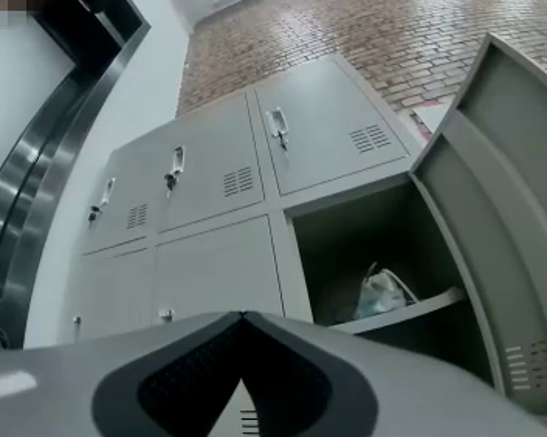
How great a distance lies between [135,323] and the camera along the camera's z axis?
1.322 ft

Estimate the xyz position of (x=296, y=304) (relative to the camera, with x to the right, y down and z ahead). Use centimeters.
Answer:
(3.6, 12.9, 34.6)

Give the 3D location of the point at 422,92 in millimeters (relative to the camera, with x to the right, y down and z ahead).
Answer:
(717, -574, 935)

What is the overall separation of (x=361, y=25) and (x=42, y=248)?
2118mm

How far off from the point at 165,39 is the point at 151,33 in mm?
293

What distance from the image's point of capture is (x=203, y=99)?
1.48m

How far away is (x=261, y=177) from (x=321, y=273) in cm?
34.0

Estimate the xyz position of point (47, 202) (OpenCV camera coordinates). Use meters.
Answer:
(-0.637, -0.034, 0.485)

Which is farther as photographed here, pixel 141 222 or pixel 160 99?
pixel 160 99

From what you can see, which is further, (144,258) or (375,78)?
(375,78)

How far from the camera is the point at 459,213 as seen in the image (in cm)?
30.3

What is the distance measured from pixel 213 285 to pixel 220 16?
3532mm

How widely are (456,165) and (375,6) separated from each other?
204.4 cm

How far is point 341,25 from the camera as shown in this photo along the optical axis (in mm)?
1405

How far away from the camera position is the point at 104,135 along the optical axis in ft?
2.57

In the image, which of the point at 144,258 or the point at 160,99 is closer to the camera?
the point at 144,258

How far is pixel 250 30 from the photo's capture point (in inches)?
72.89

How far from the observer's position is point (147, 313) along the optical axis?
407mm

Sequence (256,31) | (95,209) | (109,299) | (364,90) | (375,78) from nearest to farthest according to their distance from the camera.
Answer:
(109,299) < (364,90) < (95,209) < (375,78) < (256,31)

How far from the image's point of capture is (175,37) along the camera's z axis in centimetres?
195.5

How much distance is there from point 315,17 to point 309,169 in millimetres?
1972

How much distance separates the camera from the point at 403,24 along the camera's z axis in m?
1.21

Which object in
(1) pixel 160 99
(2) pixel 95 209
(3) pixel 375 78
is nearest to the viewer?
(2) pixel 95 209
